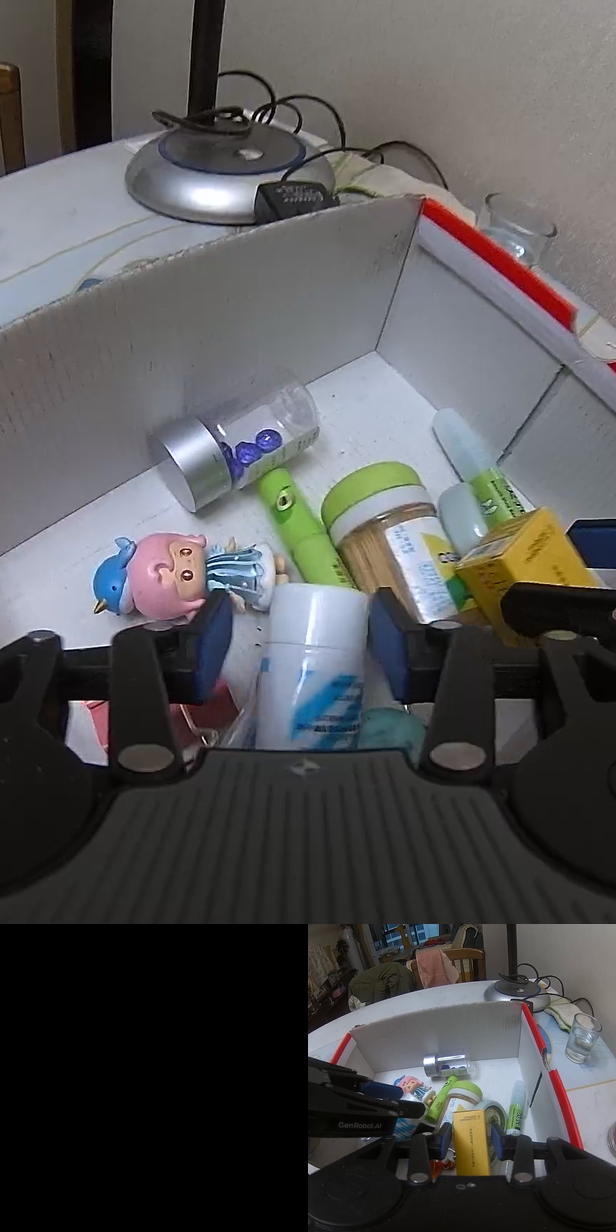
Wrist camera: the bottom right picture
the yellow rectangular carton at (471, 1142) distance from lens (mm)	136
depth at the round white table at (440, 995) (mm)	490
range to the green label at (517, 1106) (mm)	222
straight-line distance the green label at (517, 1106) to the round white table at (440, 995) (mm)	416
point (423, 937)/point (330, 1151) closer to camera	point (330, 1151)
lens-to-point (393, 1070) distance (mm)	317
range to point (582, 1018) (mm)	232
